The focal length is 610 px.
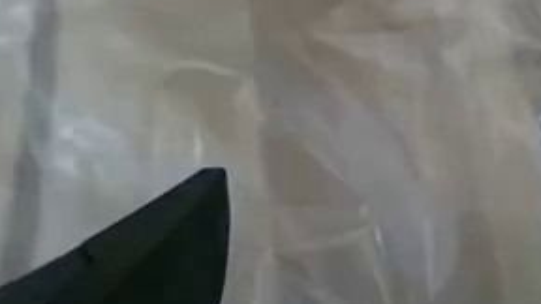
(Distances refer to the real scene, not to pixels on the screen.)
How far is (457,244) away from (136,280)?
78mm

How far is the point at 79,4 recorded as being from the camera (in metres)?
0.151

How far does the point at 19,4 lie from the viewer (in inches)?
5.97

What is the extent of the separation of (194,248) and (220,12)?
7.7 cm

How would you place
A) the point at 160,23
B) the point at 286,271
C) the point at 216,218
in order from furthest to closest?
the point at 160,23 → the point at 286,271 → the point at 216,218

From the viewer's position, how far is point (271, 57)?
0.468 ft

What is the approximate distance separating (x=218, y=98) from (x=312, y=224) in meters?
0.036

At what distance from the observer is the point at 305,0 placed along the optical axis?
14.7 centimetres

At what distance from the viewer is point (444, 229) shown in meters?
0.127

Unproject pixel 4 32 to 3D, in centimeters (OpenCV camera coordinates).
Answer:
(-6.2, -2.9, 14.9)

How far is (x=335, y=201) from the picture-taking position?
0.430 ft

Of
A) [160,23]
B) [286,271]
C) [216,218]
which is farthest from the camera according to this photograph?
[160,23]

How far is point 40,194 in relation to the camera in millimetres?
136

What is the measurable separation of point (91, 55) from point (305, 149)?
0.181ft

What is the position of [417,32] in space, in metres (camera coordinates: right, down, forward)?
(0.036, -0.029, 0.142)

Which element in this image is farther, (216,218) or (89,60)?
(89,60)

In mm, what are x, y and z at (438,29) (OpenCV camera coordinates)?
(41, -30, 142)

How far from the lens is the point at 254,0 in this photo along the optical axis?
0.148 m

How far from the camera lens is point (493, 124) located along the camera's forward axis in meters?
0.134

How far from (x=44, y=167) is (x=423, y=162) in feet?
0.270

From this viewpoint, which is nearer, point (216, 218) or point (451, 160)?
point (216, 218)

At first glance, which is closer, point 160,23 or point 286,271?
point 286,271
